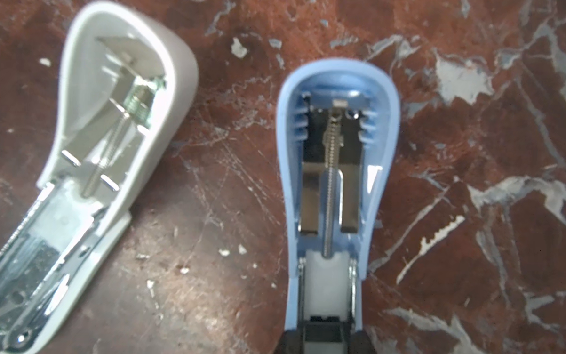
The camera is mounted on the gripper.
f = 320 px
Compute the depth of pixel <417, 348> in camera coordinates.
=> Pixel <417, 348> sits about 10.9 cm away.
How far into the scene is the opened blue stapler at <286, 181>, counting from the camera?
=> It's roughly 8.6 cm from the lens.
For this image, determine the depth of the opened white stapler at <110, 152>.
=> Roughly 9.3 cm.
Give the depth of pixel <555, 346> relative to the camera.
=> 10.5 cm, roughly.
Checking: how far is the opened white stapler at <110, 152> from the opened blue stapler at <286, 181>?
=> They're about 4.9 cm apart.
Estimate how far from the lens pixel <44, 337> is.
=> Pixel <44, 337> sits about 11.5 cm away.
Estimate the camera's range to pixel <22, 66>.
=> The depth is 11.7 cm.
